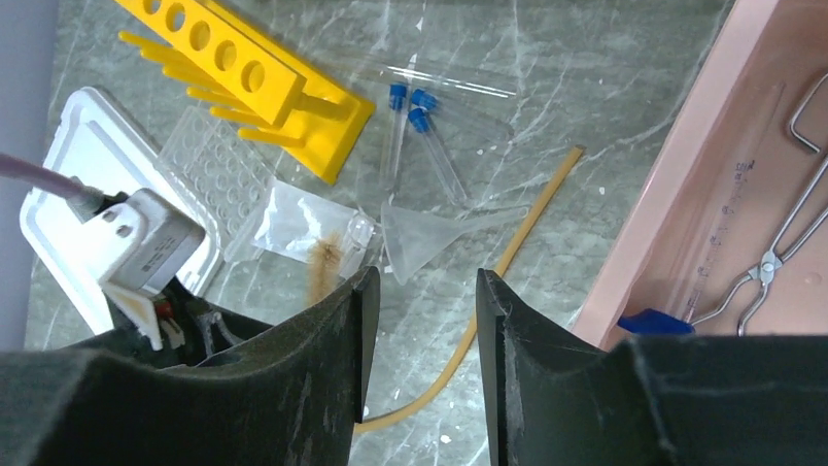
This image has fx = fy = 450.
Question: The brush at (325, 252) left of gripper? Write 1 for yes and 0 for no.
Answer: 1

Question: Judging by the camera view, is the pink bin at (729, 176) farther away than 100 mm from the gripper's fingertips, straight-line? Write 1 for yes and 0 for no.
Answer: 1

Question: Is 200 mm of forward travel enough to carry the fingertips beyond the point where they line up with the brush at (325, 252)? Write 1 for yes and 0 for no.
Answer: 1

